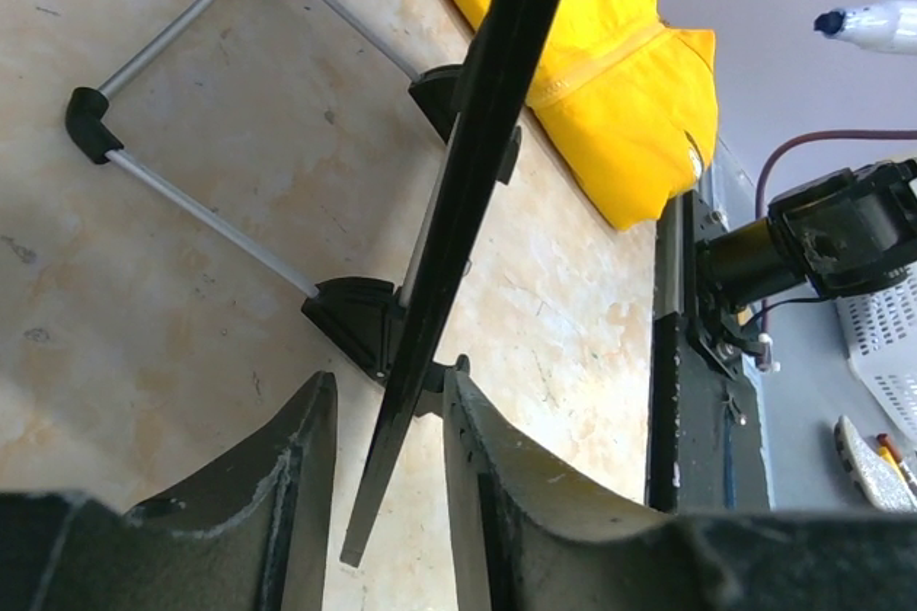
left or right from the gripper to the white marker near column 916, row 28: Right
forward gap from the gripper tips along the approach axis to the white marker near column 916, row 28: 1.7 cm
